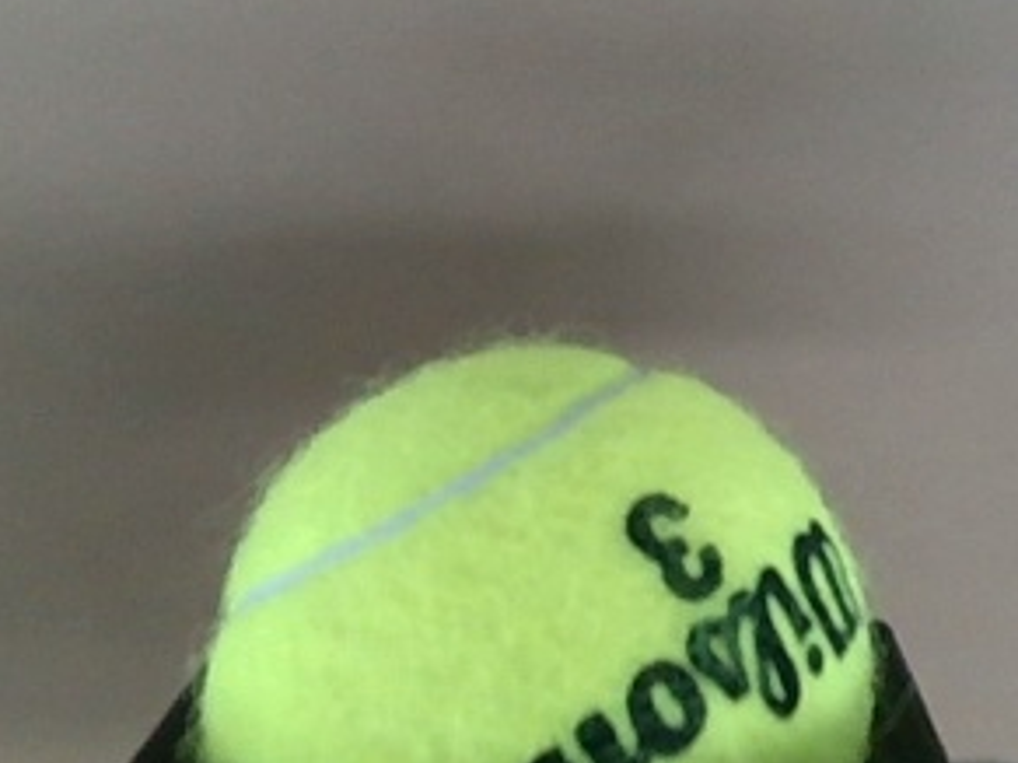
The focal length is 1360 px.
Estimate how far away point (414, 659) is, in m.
0.120
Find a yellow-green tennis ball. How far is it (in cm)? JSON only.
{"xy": [536, 708], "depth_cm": 11.4}
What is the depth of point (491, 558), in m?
0.122
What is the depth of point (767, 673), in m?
0.120
